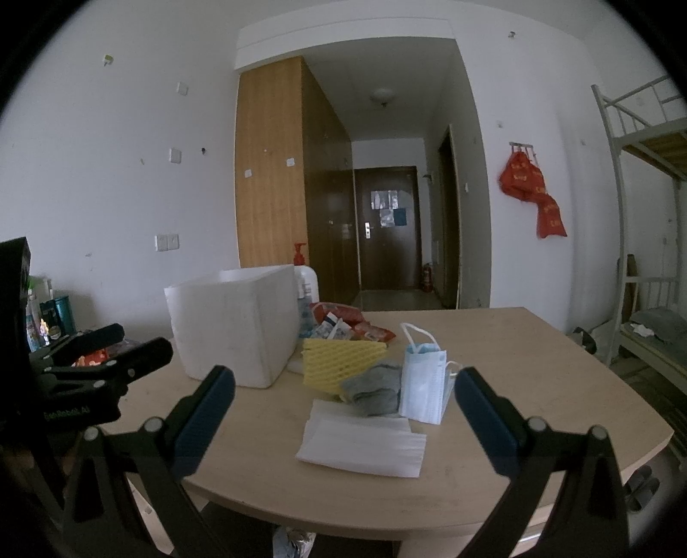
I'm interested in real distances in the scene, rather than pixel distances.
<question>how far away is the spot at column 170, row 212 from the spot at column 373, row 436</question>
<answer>About 153cm</answer>
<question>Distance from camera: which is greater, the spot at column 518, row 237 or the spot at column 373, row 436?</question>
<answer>The spot at column 518, row 237</answer>
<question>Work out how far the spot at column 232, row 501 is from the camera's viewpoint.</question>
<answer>About 16cm</answer>
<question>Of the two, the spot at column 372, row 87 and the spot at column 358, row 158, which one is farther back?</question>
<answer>The spot at column 358, row 158</answer>
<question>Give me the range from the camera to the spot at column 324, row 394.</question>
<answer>About 35cm</answer>
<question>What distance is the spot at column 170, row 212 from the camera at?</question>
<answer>About 122cm</answer>
